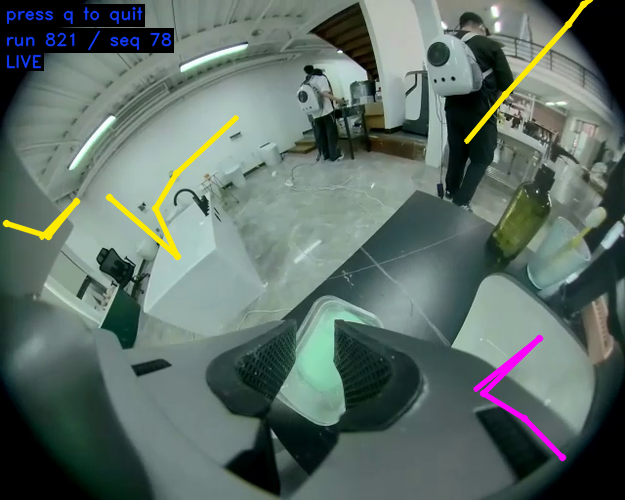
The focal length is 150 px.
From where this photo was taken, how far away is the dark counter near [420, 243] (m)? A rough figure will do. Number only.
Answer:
0.2
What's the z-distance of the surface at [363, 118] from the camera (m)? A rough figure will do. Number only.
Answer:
1.9
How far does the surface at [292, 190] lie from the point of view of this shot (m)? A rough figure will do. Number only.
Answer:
2.1
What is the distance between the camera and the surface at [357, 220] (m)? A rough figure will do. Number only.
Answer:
1.3
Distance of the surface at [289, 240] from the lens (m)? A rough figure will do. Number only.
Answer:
1.4
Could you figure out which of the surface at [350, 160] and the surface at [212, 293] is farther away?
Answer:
surface at [350, 160]
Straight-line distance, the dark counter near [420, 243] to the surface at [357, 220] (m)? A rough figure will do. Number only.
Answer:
1.2
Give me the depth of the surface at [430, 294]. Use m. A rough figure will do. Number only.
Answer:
0.2
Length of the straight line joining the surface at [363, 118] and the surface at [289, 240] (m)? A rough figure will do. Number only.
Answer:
2.4
